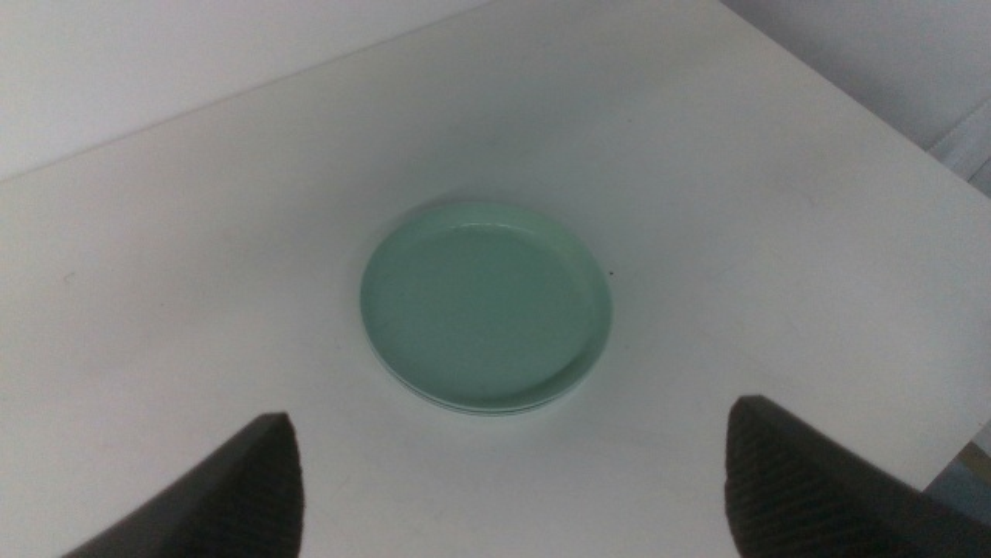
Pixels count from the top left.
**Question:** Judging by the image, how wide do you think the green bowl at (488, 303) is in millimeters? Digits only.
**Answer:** 193

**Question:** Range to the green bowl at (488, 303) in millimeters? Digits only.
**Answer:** 554

